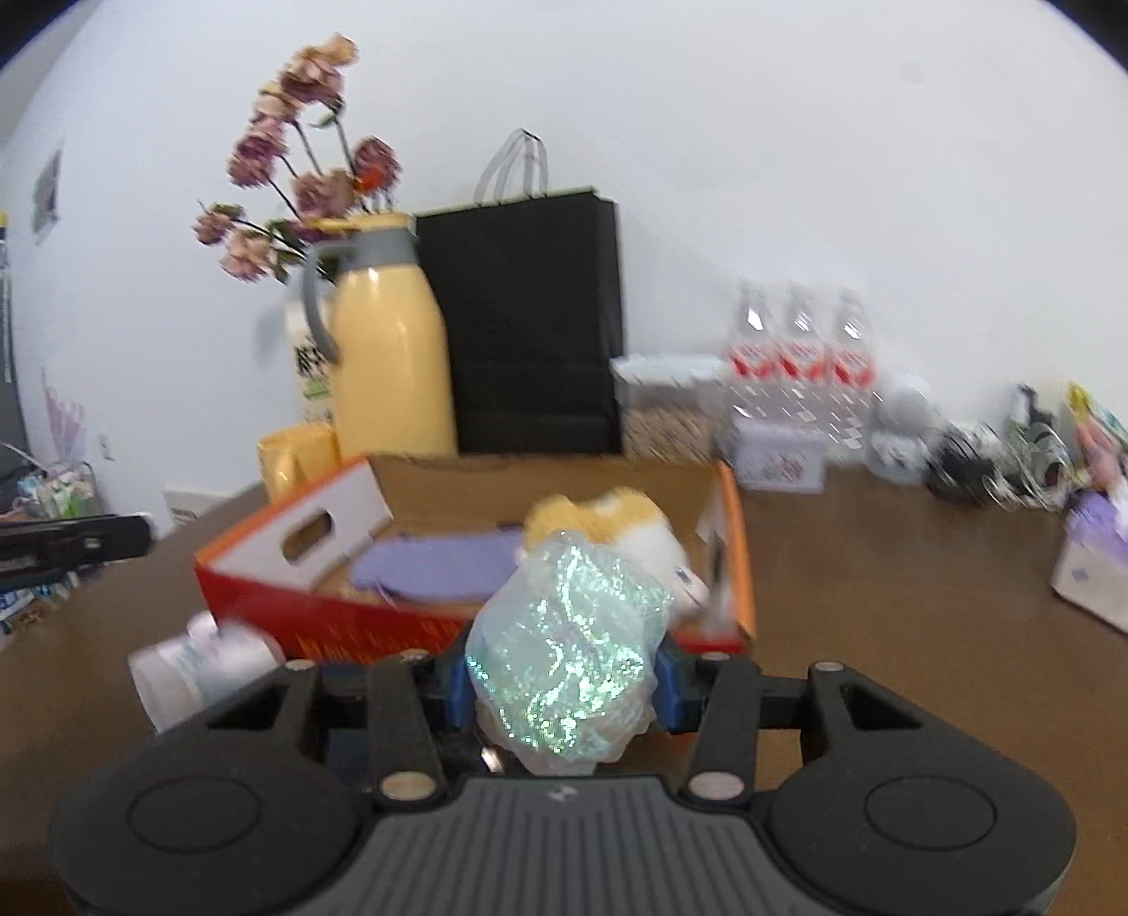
[request] answer left or right: which way must the red cardboard box located at column 303, row 599 move to be horizontally centred in the image?
[reply] right
[request] The iridescent plastic bag located at column 562, row 647 won't move. To reach it, does the white plastic bottle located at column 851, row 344 go up or down in the image?
[reply] down
[request] quick one: does the white plastic bottle move right or left to get to the purple cloth located at column 456, row 567?
[reply] left
[request] The red cardboard box located at column 303, row 599 stays where it is. Does the white plastic bottle need to move up or down in the image to get there?
[reply] down
[request] The iridescent plastic bag located at column 562, row 647: which way does the red cardboard box located at column 303, row 599 have to move to get there, right or left?
[reply] right
[request] Does the iridescent plastic bag located at column 562, row 647 have a width below 10 centimeters?
[reply] yes
